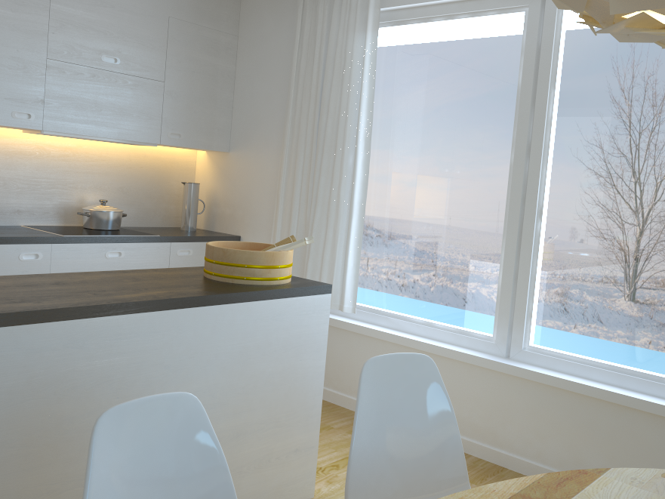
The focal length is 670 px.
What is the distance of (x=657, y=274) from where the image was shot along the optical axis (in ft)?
10.1

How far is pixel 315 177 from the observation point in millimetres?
4208

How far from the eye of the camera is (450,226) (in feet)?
12.5

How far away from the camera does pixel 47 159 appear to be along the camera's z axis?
4314 millimetres

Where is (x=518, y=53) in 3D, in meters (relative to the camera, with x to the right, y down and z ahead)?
(0.99, -1.04, 3.50)

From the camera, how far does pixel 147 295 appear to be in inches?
90.6

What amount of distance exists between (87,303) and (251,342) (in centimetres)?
70

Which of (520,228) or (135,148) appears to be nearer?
(520,228)

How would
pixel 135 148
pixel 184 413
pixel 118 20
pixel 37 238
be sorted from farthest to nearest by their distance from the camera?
pixel 135 148 → pixel 118 20 → pixel 37 238 → pixel 184 413

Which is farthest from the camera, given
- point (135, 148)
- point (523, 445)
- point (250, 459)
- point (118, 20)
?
point (135, 148)

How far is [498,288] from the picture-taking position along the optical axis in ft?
11.8

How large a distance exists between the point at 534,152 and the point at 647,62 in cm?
66

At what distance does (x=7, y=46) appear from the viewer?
3660 mm

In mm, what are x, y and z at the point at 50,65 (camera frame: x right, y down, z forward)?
(-1643, -1072, 3853)

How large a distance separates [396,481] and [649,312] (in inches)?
69.7

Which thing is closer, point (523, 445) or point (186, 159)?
point (523, 445)

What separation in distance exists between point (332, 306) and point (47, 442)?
2.27m

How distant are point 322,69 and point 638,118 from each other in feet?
6.35

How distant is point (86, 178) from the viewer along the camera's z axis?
4529 mm

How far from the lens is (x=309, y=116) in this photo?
4276mm

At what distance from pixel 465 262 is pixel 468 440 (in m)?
0.96

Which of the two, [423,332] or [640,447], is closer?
[640,447]

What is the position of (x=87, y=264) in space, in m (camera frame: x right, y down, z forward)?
(-1.46, 0.09, 3.99)
